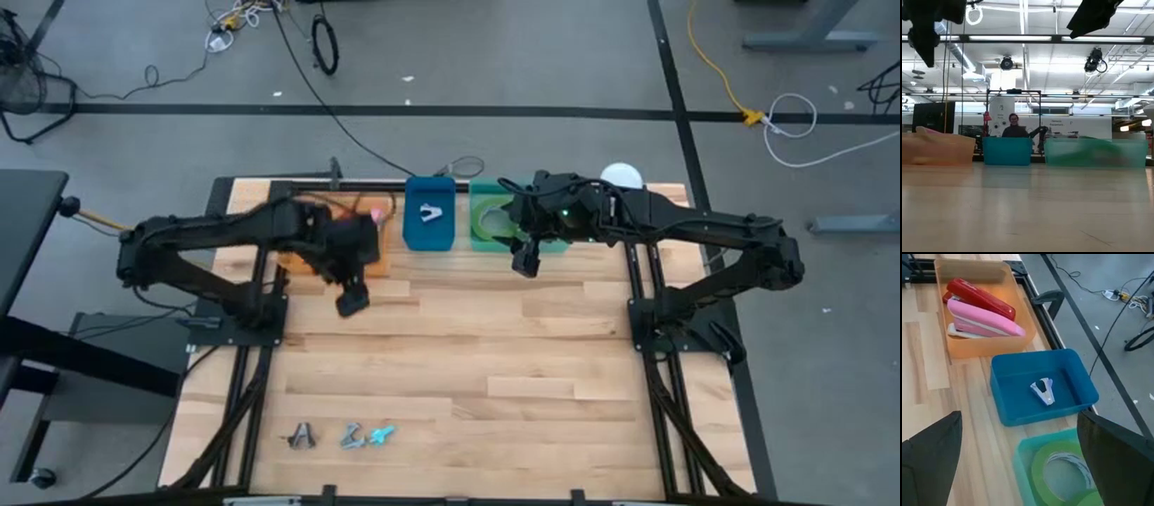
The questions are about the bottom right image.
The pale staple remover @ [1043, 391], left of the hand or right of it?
right
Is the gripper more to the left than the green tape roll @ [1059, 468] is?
Yes.
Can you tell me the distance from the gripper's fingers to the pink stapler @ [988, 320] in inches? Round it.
15
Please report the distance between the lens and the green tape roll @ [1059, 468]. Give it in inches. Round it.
16
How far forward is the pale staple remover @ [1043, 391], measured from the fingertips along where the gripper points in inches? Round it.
13
